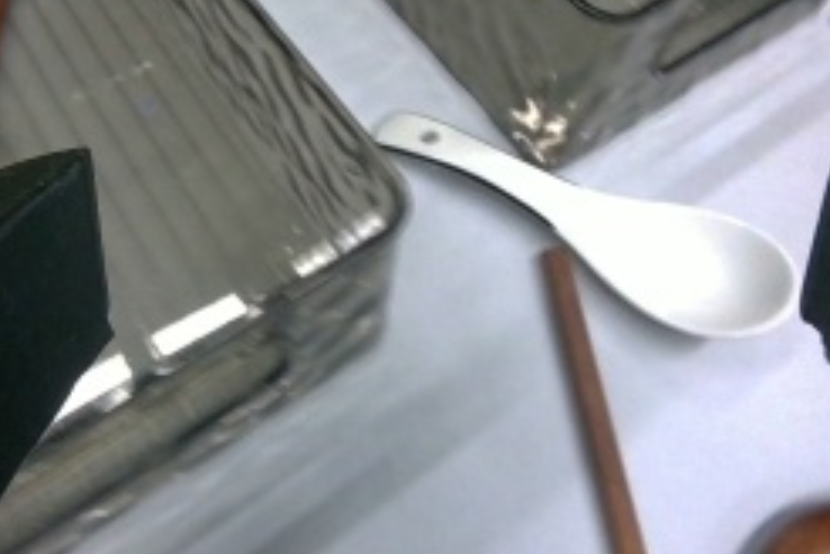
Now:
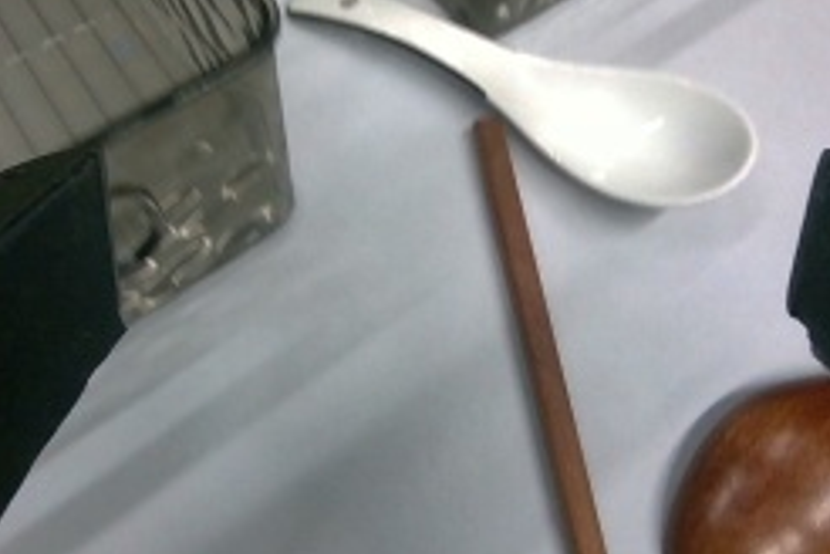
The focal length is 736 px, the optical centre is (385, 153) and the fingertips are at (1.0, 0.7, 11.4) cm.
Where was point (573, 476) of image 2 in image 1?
out of view
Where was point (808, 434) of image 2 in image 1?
out of view
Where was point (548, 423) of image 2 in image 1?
[617, 537]
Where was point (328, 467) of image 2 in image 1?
out of view
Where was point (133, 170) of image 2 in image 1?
[284, 321]
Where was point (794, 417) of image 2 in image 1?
out of view
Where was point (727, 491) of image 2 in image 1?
out of view
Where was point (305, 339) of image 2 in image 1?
[398, 449]
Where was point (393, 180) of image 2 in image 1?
[469, 300]
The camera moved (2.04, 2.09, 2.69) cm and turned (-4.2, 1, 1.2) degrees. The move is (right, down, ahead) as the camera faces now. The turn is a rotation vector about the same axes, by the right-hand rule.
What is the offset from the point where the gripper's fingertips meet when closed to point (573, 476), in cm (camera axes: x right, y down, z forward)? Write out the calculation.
In image 1: out of view, so can't triangulate
Depth by eye ~ 16.0 cm
Right of the camera = (x - centre x) * depth / focal length = (573 - 385) * 16.0 / 736 = 4.1 cm
Down from the camera = (y - centre y) * depth / focal length = (476 - 153) * 16.0 / 736 = 7.0 cm
Offset = (right, down, depth) - fingertips = (4.1, 7.0, 16.0) - (1.0, 0.7, 11.4) = (3.1, 6.3, 4.6) cm
Between the fingers? no
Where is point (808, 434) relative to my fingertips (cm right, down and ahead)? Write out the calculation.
In image 1: out of view, so can't triangulate
Depth by eye ~ 15.8 cm
Right of the camera = (x - centre x) * depth / focal length = (808 - 385) * 15.8 / 736 = 9.1 cm
Down from the camera = (y - centre y) * depth / focal length = (434 - 153) * 15.8 / 736 = 6.0 cm
Offset = (right, down, depth) - fingertips = (9.1, 6.0, 15.8) - (1.0, 0.7, 11.4) = (8.1, 5.3, 4.4) cm
Between the fingers? no
